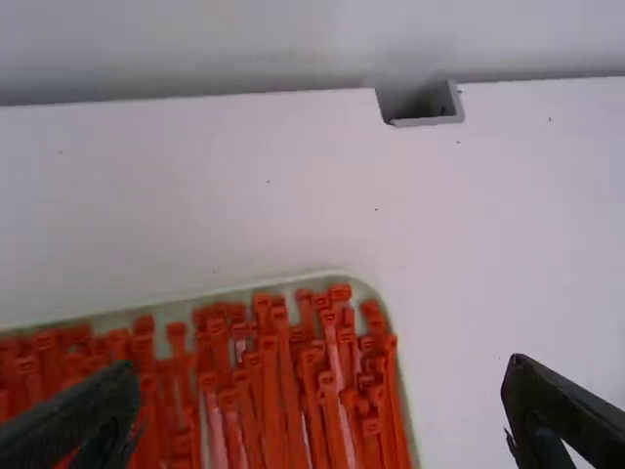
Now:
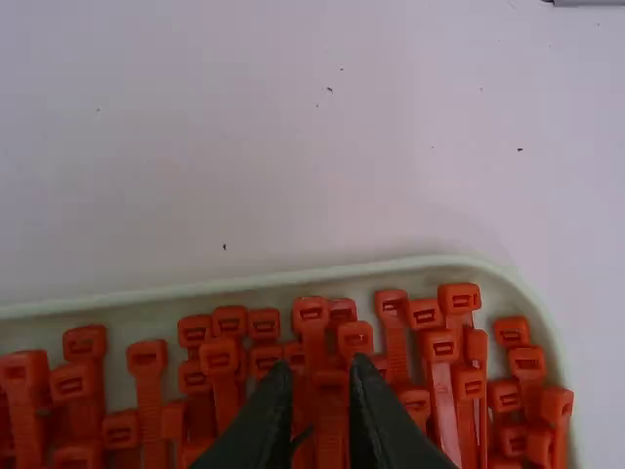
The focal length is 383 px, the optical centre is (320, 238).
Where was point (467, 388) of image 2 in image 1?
[342, 337]
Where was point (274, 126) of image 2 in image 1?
[238, 204]
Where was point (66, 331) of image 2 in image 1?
[133, 320]
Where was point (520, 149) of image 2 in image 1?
[376, 209]
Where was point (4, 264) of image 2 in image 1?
[94, 286]
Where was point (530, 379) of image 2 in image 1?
[377, 332]
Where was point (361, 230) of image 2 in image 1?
[288, 259]
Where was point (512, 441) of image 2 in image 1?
[369, 364]
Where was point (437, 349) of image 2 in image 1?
[326, 318]
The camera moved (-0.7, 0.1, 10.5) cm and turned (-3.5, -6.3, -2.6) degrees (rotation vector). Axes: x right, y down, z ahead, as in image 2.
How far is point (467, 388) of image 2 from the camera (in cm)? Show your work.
Match in image 1: (342, 337)
Lens distortion: small
Without the rotation = (342, 337) rotated by (3.5, 6.3, 2.6) degrees = (380, 315)
Disparity in x = 380 − 467 = -87 px
Pixels from centre = 380 − 320 = 60 px
Depth = (focal length × move right − pixels from centre × move ahead) ÷ disparity = (383 × (-0.7) − 60 × 10.5) ÷ (-87) = (-268.1 − 630) ÷ (-87) = -898.1 ÷ (-87) = 10.3 cm
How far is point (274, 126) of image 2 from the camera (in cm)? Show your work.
Match in image 1: (238, 204)
Lens distortion: small
Without the rotation = (238, 204) rotated by (3.5, 6.3, 2.6) degrees = (283, 178)
Disparity in y = 178 − 126 = 52 px
Pixels from centre = 178 − 238 = -60 px
Depth = (focal length × move down − pixels from centre × move ahead) ÷ disparity = (383 × 0.1 − (-60) × 10.5) ÷ 52 = (38.3 − (-630)) ÷ 52 = 668.3 ÷ 52 = 12.9 cm
